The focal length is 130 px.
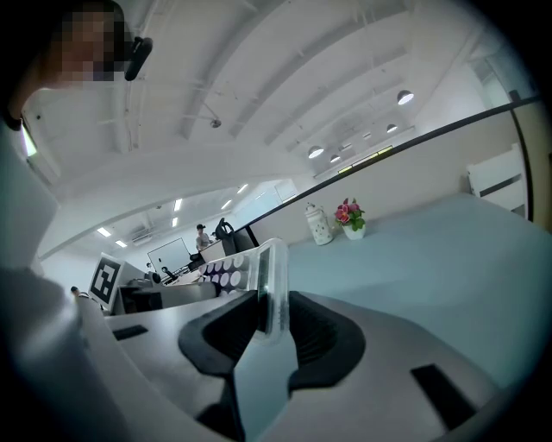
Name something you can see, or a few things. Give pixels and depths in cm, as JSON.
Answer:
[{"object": "calculator", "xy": [277, 280], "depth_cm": 10.1}]

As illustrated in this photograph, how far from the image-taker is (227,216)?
6023 millimetres

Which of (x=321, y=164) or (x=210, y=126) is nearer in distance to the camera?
(x=210, y=126)

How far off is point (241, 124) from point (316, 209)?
3.641m

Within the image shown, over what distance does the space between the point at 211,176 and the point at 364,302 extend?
311.9 cm

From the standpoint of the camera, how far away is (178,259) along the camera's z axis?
3.432 m

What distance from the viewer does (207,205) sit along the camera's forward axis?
5.128m

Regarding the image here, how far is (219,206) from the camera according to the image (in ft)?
18.307

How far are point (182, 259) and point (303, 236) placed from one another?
429.7 centimetres

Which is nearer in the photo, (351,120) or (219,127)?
(219,127)

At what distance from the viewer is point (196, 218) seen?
207.42 inches

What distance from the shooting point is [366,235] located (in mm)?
425

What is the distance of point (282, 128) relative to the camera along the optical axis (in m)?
3.582

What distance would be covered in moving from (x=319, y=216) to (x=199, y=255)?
2.510 meters

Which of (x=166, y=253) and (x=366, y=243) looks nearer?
(x=366, y=243)

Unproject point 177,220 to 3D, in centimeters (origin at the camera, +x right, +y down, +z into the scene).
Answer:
(-418.1, -16.6, 467.5)

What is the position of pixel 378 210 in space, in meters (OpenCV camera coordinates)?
(0.437, -0.062, 0.480)

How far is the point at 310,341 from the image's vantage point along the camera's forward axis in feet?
0.221
